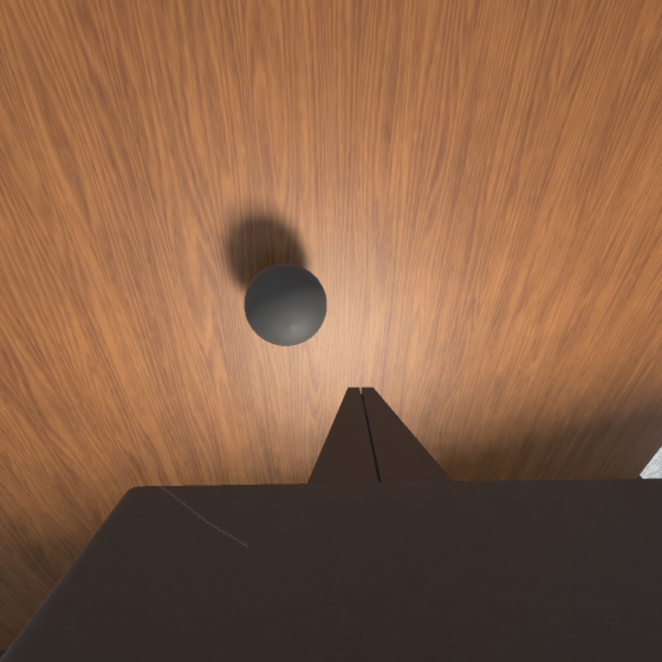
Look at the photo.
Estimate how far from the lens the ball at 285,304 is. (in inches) 10.4 inches.
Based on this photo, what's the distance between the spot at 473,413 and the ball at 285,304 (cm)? 35.1 centimetres.
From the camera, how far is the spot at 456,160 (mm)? 302 millimetres.
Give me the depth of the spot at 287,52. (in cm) 23.6 centimetres.
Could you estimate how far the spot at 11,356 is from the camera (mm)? 298 millimetres.
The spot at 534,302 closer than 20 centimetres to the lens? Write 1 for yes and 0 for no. 0
